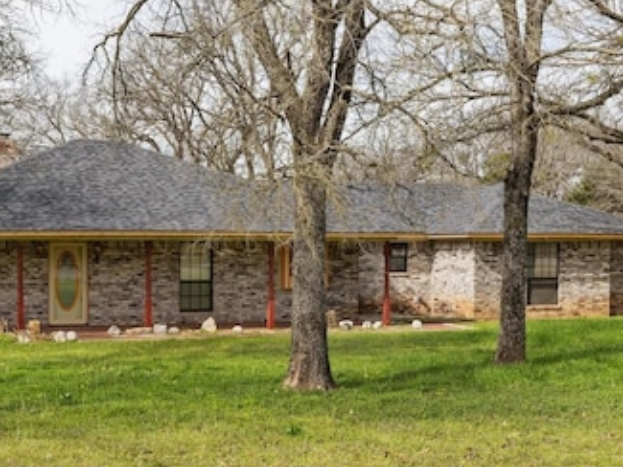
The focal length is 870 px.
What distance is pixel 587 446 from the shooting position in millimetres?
8724

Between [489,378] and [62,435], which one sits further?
[489,378]

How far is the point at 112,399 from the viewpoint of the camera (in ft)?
36.7

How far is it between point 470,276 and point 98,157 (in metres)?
11.5

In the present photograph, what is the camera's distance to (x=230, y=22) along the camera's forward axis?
975 centimetres

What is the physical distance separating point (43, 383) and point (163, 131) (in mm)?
27836

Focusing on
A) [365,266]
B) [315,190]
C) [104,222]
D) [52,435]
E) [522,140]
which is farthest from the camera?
[365,266]

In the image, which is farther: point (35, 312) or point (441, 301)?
point (441, 301)

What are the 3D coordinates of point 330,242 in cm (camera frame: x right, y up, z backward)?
(51, -24, -2443)

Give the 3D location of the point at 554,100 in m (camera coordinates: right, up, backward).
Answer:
(4.18, 2.30, -15.58)

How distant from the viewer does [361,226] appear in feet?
79.0

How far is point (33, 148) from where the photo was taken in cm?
4123

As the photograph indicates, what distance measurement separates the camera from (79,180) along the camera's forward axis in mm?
23764

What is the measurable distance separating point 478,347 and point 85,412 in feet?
30.8

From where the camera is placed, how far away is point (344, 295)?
82.4 feet

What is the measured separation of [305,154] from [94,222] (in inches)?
450

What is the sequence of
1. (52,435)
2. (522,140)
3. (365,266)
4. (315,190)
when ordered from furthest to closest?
(365,266)
(522,140)
(315,190)
(52,435)

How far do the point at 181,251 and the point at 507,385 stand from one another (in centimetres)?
1218

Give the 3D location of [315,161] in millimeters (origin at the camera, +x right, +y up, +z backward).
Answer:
(37, 861, -10521)

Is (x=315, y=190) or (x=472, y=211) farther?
(x=472, y=211)

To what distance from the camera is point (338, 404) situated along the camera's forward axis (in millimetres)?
10901

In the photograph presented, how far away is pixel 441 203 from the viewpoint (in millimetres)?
28383

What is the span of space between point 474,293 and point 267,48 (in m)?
16.1
